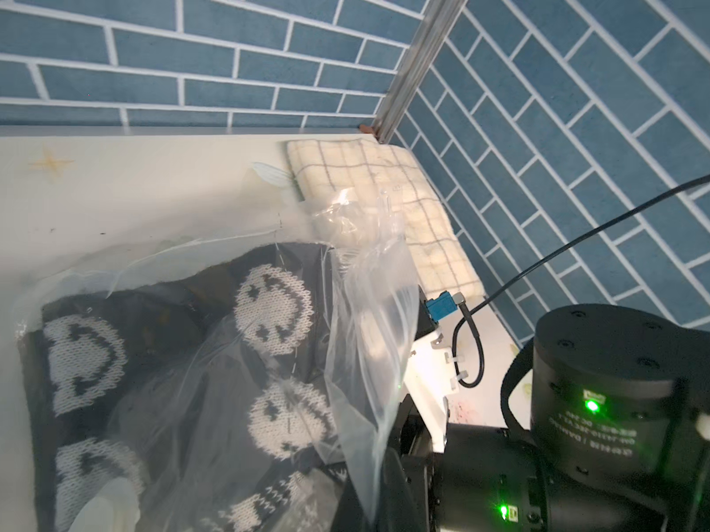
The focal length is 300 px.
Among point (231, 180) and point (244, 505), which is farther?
point (231, 180)

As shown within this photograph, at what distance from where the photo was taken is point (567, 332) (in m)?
0.132

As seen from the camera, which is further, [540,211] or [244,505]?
[540,211]

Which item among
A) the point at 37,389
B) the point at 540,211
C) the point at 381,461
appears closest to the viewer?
the point at 381,461

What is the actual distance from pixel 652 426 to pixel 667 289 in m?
0.365

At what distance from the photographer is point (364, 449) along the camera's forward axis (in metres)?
0.082

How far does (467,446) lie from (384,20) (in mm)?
507

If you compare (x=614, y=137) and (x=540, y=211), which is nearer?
(x=614, y=137)

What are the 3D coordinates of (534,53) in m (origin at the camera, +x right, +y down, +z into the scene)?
(0.239, -0.261, 0.396)

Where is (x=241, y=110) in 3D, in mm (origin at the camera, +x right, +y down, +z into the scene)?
(-158, -204, 446)

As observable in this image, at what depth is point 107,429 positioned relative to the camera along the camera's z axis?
0.669 ft

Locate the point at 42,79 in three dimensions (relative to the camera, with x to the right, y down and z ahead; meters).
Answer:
(-0.293, -0.165, 0.313)

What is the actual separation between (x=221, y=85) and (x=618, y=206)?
527 millimetres

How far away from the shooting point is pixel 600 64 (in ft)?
1.142

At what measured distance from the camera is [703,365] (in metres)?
0.102

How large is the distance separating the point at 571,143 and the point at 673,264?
18.4cm

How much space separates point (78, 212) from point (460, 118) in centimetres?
50.8

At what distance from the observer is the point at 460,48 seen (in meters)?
0.467

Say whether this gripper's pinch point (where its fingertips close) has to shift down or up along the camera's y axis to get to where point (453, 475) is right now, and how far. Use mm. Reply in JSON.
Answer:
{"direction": "down", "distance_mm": 57}

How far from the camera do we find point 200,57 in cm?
36.8

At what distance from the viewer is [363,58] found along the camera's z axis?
47.7 centimetres

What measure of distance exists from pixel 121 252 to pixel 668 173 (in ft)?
1.906

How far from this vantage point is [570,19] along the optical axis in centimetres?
36.1

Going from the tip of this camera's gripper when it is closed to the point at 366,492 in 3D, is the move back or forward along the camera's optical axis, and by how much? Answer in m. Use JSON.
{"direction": "back", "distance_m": 0.023}

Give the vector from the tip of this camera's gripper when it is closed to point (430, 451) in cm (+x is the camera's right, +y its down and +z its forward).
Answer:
(4.1, 5.2, 8.5)

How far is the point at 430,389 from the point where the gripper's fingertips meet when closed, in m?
0.100

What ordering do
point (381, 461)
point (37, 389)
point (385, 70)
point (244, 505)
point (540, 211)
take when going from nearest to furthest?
point (381, 461) → point (244, 505) → point (37, 389) → point (540, 211) → point (385, 70)
